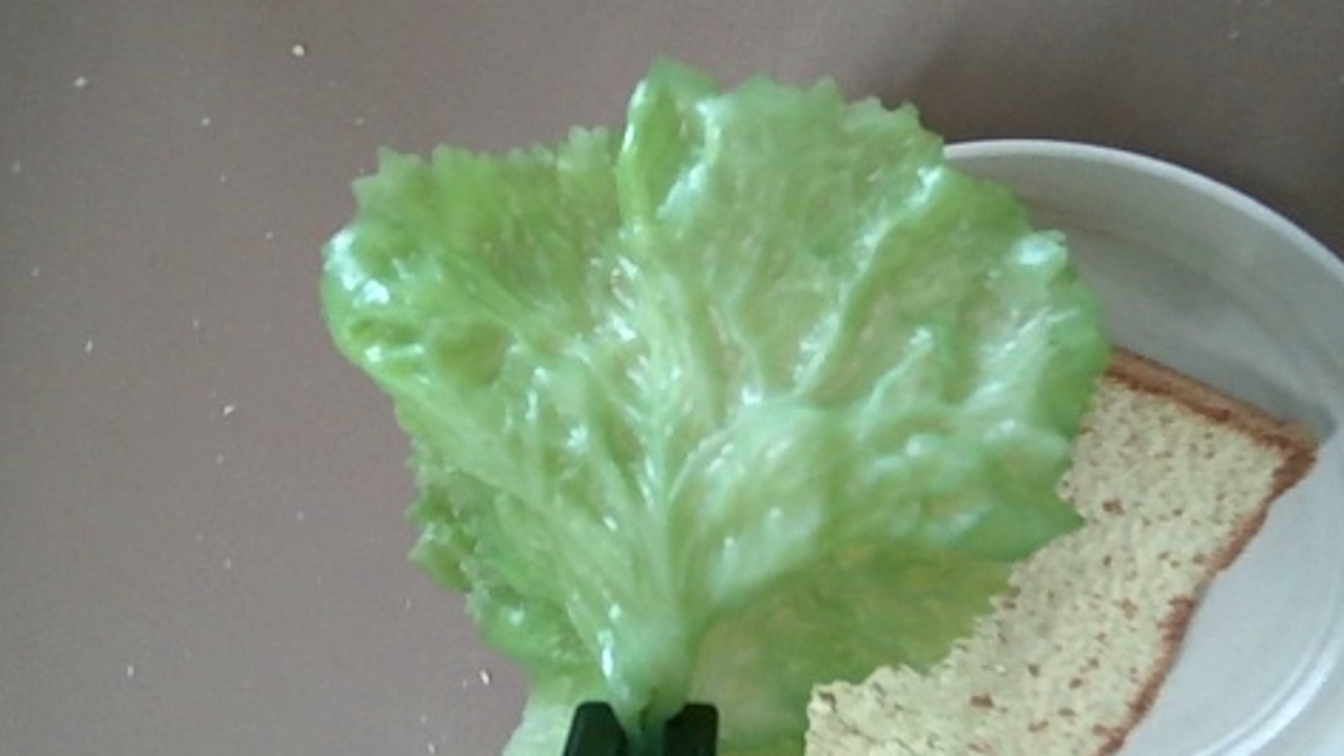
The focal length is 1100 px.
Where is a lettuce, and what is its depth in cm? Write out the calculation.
Location: (737, 373)
Opposite edges: (417, 553), (1093, 299)
Span in the image = sqrt((1093 - 417)**2 + (553 - 299)**2) = 722 px
Actual span ~ 10.4 cm
Depth = focal length * actual span / span in the image = 1100 * 10.4 / 722 = 15.8 cm
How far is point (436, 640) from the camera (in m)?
0.36
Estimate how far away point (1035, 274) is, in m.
0.15
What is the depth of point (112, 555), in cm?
39.9
